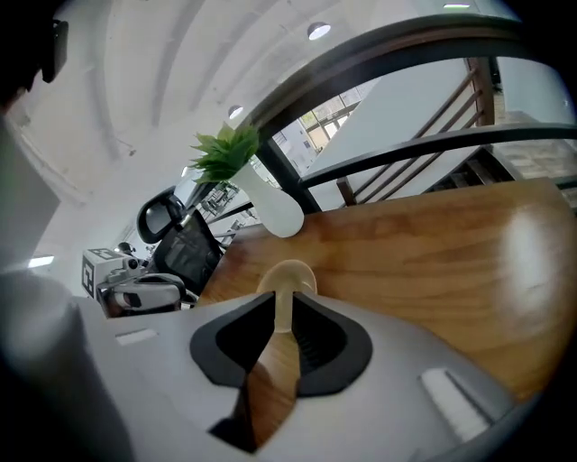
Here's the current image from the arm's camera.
What's the camera depth reading for the spot at pixel (369, 186)?
[a] 3.42 metres
[b] 1.76 metres
[c] 6.68 metres

[b]

What's the camera depth reading for the spot at pixel (193, 143)?
[a] 17.60 metres
[b] 1.76 metres
[c] 3.79 metres
[d] 8.16 metres

[c]

Not the pixel distance, the real one: how far is the spot at pixel (373, 229) from the spot at pixel (193, 143)?
[a] 9.16 metres
[b] 5.71 metres

[b]

Tell me the distance between the spot at pixel (409, 215) and the spot at pixel (303, 269).
[a] 0.14 metres
[b] 0.22 metres

[b]

What's the distance to the spot at pixel (409, 215) from the camera position?
[a] 0.19 metres
[b] 0.13 metres
[c] 0.09 metres
[d] 0.29 metres

[a]

At what distance from the camera does the spot at pixel (303, 269) appear?
[a] 0.23 metres
[b] 0.06 metres
[c] 0.15 metres
[d] 0.09 metres

[a]

What's the depth of the spot at pixel (368, 285) in this frame?
[a] 0.18 metres
[b] 0.12 metres
[c] 0.26 metres
[d] 0.37 metres

[a]

